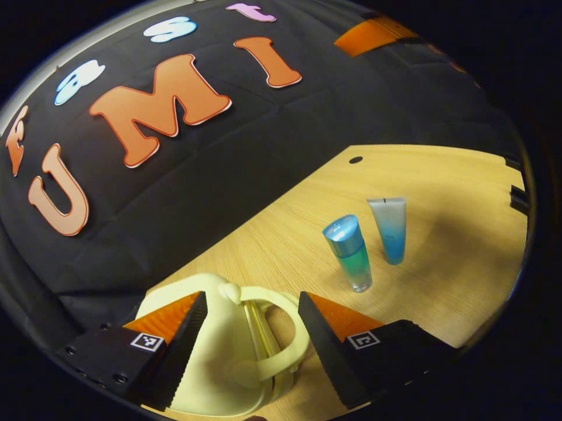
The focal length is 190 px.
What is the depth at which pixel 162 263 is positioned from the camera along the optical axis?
0.576 m

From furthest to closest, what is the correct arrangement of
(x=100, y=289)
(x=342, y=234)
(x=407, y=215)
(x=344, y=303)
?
(x=100, y=289) > (x=407, y=215) > (x=344, y=303) > (x=342, y=234)

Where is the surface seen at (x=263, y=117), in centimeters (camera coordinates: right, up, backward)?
(-4.8, 36.5, -57.7)

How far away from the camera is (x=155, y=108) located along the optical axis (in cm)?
38.8

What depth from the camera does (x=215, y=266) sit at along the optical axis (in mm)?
533

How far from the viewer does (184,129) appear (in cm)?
46.5

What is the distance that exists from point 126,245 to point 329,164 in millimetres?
883

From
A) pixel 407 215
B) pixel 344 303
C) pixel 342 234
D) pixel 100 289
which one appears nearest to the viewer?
pixel 342 234

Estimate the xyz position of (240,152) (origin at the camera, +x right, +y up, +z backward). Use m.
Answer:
(-0.130, 0.220, -0.583)

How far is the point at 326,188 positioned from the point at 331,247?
1.439 feet

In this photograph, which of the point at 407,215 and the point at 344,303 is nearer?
the point at 344,303

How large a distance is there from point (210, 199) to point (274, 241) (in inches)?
10.77

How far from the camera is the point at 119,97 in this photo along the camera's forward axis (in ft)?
0.996

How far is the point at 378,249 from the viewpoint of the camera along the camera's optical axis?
31.3 centimetres

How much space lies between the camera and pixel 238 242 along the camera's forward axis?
1.951 ft

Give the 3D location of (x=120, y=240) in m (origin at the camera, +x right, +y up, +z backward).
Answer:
(-0.546, -0.119, -0.462)

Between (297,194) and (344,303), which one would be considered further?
(297,194)

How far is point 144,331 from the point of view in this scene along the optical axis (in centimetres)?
6.0

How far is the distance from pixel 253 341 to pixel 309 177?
696 mm

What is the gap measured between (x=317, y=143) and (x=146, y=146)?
2.062 feet

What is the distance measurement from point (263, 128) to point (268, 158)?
126 mm

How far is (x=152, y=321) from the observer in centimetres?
7.2
